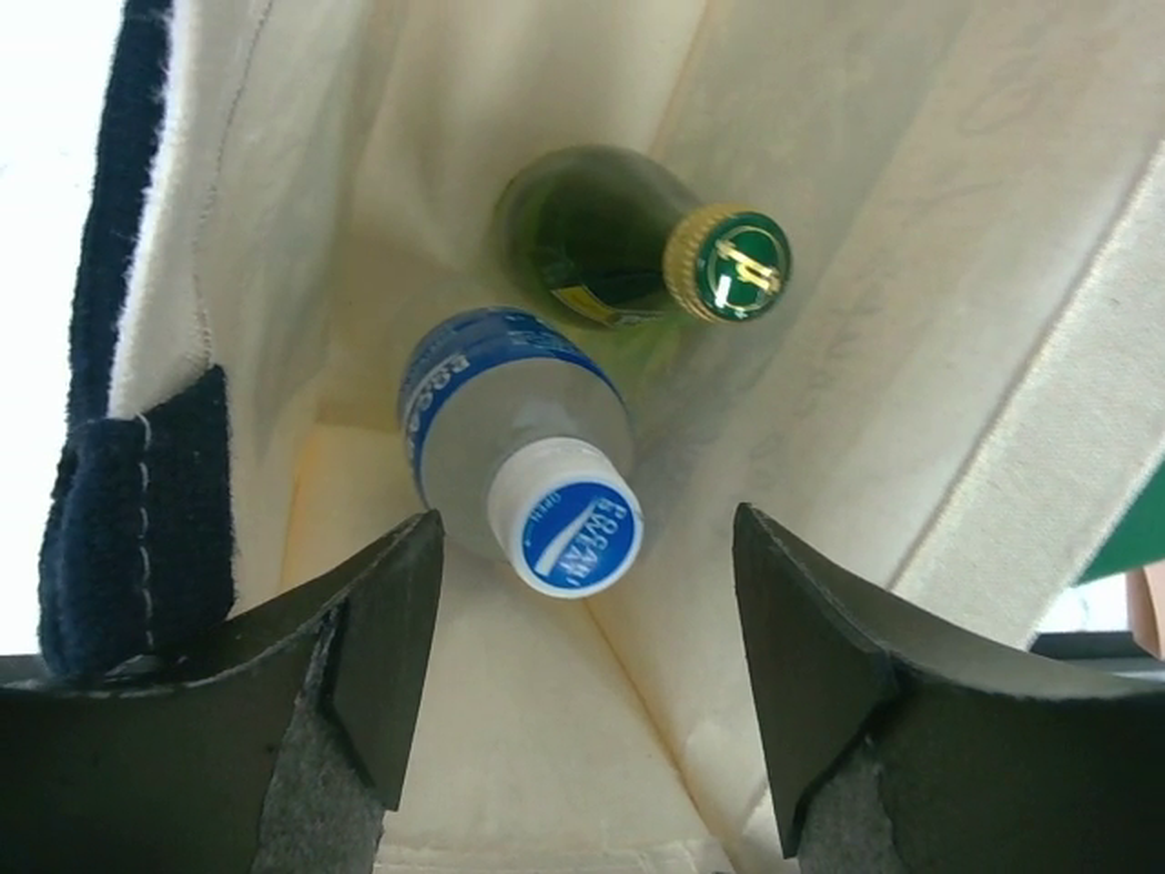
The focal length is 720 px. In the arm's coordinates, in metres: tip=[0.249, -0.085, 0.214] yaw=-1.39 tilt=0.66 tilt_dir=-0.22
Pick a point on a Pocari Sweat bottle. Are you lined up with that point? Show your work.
Pocari Sweat bottle: pixel (516, 426)
Spot straight below the gripper: (584, 528)
Gap right in the image ≈ -0.008 m
Gap up in the image ≈ 0.016 m
Image right, in the arm's axes = (cos(yaw), sin(yaw)) = (cos(-1.39), sin(-1.39)) = (0.180, -0.984)
Image up, in the arm's axes = (-sin(yaw), cos(yaw)) = (0.984, 0.180)
Move = gap right × image right + gap up × image up = -0.008 × (0.180, -0.984) + 0.016 × (0.984, 0.180) = (0.014, 0.011) m
New position = tip + move = (0.249, -0.085) + (0.014, 0.011) = (0.263, -0.074) m
Distance to move = √(0.014² + 0.011²) = 0.018 m
Lined up (within 0.02 m)? 0.018 < 0.02, so yes
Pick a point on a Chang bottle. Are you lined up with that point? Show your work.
Chang bottle: pixel (601, 232)
Spot straight below the gripper: (584, 528)
Gap right in the image ≈ 0.029 m
Gap up in the image ≈ 0.061 m
Image right, in the arm's axes = (cos(yaw), sin(yaw)) = (cos(-1.39), sin(-1.39)) = (0.180, -0.984)
Image up, in the arm's axes = (-sin(yaw), cos(yaw)) = (0.984, 0.180)
Move = gap right × image right + gap up × image up = 0.029 × (0.180, -0.984) + 0.061 × (0.984, 0.180) = (0.065, -0.018) m
New position = tip + move = (0.249, -0.085) + (0.065, -0.018) = (0.314, -0.103) m
Distance to move = √(0.065² + (-0.018)²) = 0.067 m
Lined up (within 0.02 m)? 0.067 ≥ 0.02, so no
